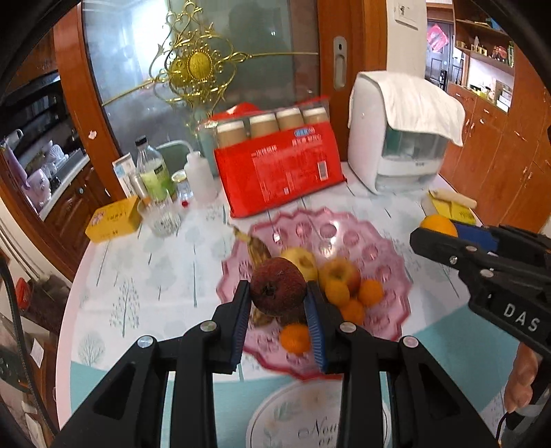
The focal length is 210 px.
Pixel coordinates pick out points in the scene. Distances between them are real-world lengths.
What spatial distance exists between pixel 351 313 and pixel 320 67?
1.815 ft

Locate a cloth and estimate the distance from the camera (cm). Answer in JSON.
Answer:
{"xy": [422, 106], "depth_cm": 30.2}

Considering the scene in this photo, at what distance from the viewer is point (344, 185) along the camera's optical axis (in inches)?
20.51

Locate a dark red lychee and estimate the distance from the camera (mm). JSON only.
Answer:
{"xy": [277, 292], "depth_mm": 108}

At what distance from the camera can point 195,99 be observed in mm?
440

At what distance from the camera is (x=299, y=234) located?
376 mm

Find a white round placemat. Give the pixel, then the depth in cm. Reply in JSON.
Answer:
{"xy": [293, 414], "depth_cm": 21.3}

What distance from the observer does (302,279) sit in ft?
0.377

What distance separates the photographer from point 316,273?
1.022 ft

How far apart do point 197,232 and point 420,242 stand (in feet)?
1.413

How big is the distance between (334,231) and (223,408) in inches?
13.55

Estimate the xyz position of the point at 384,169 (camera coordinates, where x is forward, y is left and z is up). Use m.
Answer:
(0.413, -0.246, 0.143)

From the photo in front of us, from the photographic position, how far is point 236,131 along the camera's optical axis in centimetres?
37.4

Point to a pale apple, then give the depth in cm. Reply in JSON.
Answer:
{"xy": [303, 258], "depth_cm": 31.3}

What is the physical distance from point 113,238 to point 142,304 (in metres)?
0.260

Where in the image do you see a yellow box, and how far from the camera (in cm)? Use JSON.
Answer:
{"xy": [114, 220], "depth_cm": 44.0}

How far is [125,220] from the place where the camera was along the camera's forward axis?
44.2 cm

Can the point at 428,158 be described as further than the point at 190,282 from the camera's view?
Yes

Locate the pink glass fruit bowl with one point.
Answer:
(344, 237)

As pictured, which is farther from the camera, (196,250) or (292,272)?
(196,250)

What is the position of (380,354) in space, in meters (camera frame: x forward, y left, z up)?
(0.061, -0.039, -0.044)

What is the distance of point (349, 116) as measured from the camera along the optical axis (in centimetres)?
46.1

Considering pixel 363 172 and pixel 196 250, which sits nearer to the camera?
pixel 196 250
